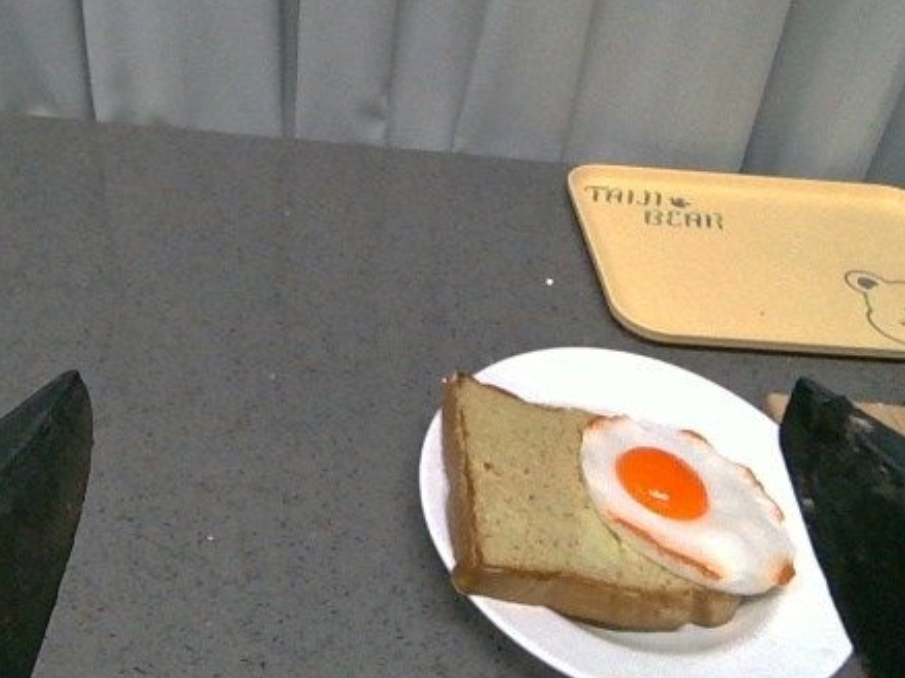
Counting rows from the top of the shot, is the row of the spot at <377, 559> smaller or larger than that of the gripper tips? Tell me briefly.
The row number is larger for the spot at <377, 559>.
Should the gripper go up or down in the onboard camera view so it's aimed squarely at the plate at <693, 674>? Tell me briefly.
In the picture, down.
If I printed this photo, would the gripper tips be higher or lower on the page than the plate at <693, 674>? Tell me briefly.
The gripper tips are higher in the photo.
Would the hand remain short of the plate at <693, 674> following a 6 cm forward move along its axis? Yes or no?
Yes.
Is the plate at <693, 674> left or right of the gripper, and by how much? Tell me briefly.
12.5 cm to the right or so.
